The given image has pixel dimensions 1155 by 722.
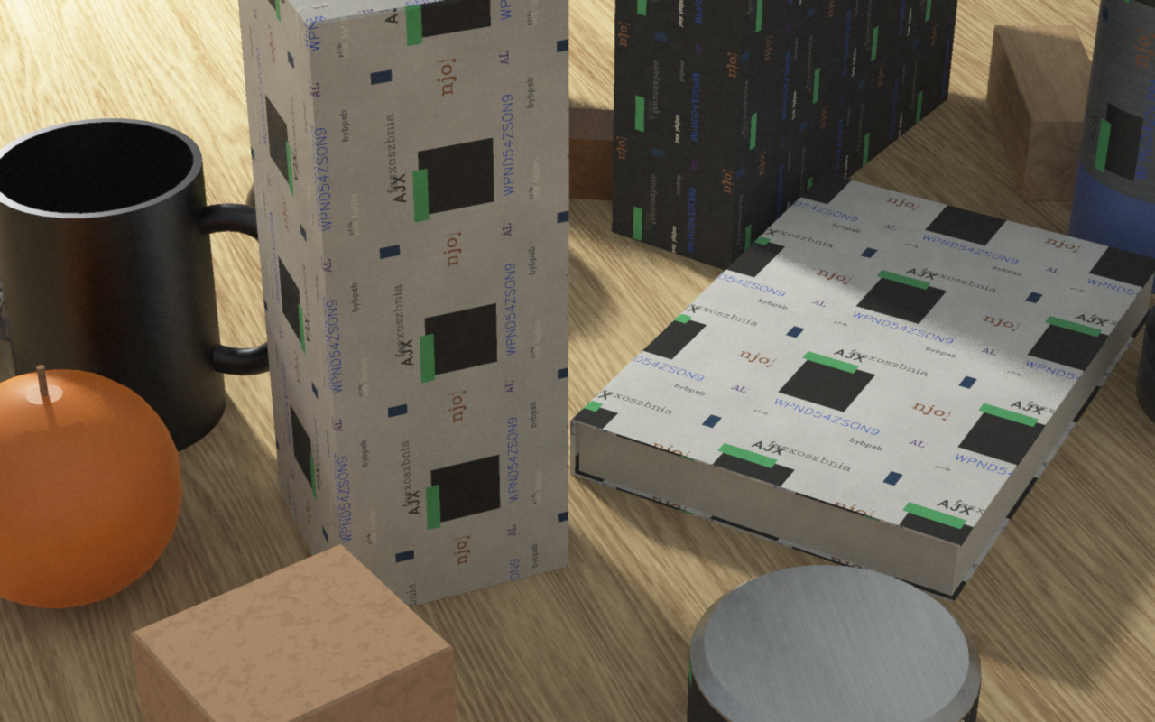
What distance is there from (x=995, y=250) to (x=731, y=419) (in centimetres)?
16.1

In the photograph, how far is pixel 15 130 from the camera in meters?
1.005

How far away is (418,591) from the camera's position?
0.715 metres

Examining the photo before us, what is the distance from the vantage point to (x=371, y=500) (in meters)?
0.689

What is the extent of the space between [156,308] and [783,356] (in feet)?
0.732

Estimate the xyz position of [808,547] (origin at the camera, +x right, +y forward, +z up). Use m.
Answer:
(0.077, 0.744, -0.062)

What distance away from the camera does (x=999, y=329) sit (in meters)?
0.818

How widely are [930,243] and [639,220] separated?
0.398 feet

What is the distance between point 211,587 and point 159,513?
0.041 m

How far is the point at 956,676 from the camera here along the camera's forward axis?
637mm

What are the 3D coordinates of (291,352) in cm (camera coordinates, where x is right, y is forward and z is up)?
(-9.1, 70.5, 0.3)

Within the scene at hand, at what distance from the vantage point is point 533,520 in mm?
719

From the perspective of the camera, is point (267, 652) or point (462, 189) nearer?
point (267, 652)

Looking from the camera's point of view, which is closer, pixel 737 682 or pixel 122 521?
pixel 737 682

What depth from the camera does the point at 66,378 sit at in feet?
2.305

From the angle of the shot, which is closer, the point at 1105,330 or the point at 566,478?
the point at 566,478

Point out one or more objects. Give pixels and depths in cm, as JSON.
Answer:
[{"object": "block", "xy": [1039, 105], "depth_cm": 94.3}, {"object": "mug", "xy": [120, 265], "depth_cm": 74.3}]

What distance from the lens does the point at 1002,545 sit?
747 mm
